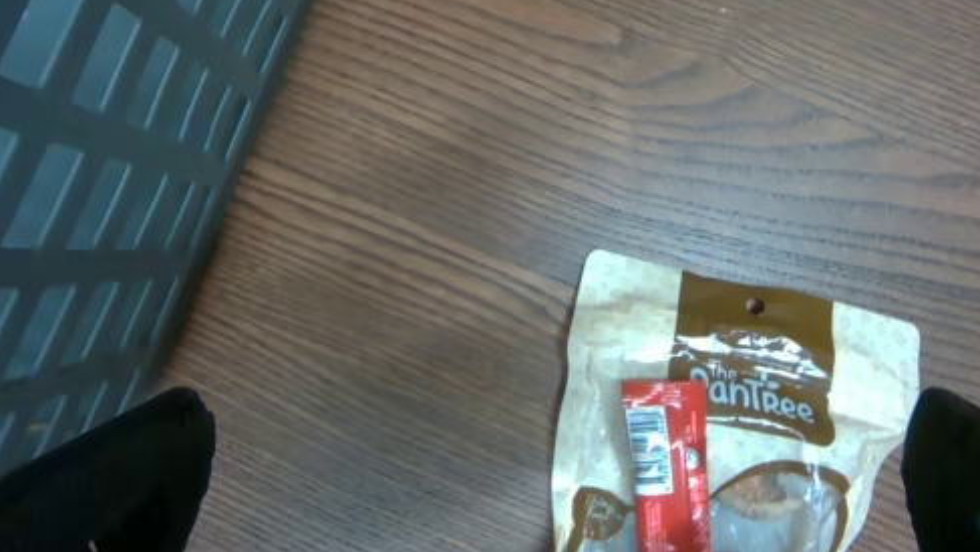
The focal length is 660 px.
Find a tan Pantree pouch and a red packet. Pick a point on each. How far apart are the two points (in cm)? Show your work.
Tan Pantree pouch: at (801, 361), depth ~ 28.8 cm
Red packet: at (663, 403), depth ~ 27.1 cm
Offset in the image plane ~ 6.6 cm
Depth offset = 28.8 - 27.1 = 1.7 cm
Straight-line distance = sqrt(offset in the image plane**2 + depth offset**2) = sqrt(6.6**2 + 1.7**2) = 6.8 cm
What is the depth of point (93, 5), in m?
0.151
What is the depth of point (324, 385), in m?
0.291
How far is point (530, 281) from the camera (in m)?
0.299
